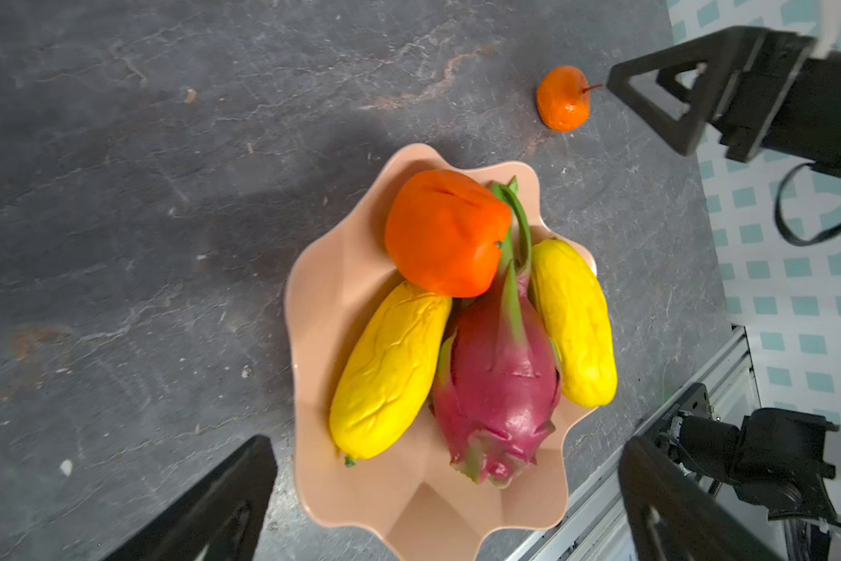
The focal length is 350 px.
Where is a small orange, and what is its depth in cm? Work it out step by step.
Location: (564, 88)
Edge pixels: (538, 87), (590, 109)
Apparent size = √((590 - 538)² + (109 - 87)²) = 56 px
Physical size ≈ 5.8 cm
Depth = focal length · physical size / apparent size = 350 · 5.8 / 56 = 36.2 cm
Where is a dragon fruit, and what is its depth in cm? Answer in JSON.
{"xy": [495, 388], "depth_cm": 20.4}
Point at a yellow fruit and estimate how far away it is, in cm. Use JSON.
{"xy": [568, 295], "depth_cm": 25.2}
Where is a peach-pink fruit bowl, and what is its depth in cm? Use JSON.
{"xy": [402, 496], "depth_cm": 21.3}
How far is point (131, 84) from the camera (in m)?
0.194
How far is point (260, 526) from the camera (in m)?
0.091
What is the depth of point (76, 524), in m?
0.166
